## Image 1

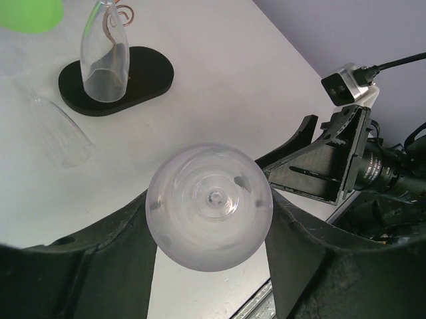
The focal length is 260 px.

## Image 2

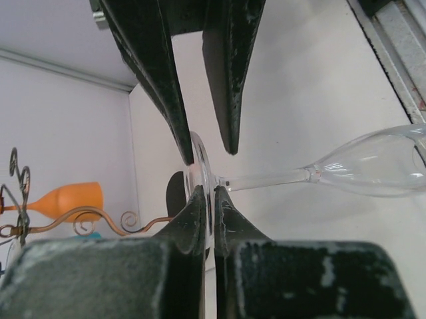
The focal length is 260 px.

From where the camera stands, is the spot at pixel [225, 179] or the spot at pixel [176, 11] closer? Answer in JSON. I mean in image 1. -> {"answer": "spot at pixel [225, 179]"}
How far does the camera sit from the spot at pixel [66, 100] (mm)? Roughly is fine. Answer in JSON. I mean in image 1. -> {"answer_mm": 439}
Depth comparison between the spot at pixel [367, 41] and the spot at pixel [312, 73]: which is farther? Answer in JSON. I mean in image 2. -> {"answer": "spot at pixel [312, 73]"}
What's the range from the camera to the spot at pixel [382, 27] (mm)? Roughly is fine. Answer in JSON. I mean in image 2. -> {"answer_mm": 337}
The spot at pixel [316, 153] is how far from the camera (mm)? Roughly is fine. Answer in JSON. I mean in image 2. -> {"answer_mm": 386}
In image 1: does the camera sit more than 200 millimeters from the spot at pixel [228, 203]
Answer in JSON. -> {"answer": false}
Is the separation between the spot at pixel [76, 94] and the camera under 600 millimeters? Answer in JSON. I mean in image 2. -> {"answer": false}
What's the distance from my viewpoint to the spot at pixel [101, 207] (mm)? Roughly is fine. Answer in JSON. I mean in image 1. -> {"answer_mm": 398}
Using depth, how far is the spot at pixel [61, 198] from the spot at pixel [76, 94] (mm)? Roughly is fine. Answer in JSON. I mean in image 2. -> {"answer_mm": 493}
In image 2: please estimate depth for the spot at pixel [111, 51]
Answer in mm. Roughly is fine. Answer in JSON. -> {"answer_mm": 815}
